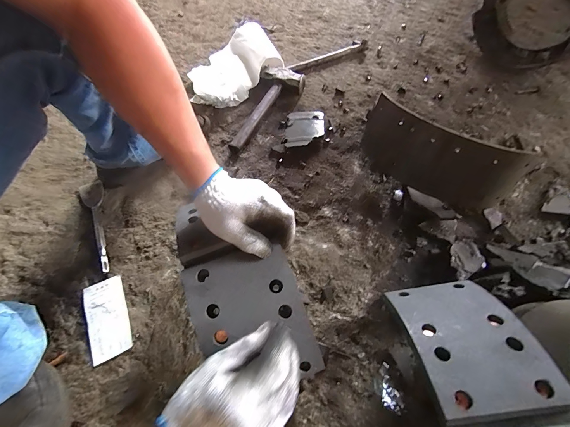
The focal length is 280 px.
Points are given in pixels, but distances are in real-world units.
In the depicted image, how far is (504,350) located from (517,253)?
315mm

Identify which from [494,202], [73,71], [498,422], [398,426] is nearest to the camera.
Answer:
[498,422]

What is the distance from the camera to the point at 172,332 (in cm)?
47.6

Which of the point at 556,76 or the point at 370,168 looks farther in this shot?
the point at 556,76

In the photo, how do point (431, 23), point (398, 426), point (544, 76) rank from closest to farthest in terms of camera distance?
1. point (398, 426)
2. point (544, 76)
3. point (431, 23)

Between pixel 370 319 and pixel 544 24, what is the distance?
1270mm

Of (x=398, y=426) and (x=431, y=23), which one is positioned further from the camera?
(x=431, y=23)

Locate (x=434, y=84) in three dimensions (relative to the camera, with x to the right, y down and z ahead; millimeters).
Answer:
(430, -370, 805)

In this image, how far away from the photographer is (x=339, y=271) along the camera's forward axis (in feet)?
1.74

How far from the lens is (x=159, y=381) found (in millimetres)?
438

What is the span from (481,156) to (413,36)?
694mm

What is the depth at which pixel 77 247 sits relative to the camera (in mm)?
567

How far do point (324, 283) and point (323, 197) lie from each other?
193 millimetres

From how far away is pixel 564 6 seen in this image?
104.7 cm

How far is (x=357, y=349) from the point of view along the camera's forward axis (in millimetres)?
467

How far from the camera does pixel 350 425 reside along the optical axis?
41.3cm

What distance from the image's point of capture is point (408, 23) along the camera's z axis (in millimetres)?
1007

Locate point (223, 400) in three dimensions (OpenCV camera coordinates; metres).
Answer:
(-0.048, 0.148, 0.222)

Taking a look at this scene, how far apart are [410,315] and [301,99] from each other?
2.071 ft

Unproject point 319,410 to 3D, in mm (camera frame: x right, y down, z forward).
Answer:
(52, 297, 423)

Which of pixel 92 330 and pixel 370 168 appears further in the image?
pixel 370 168

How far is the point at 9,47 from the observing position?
29.3 cm

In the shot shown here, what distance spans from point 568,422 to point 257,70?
879mm
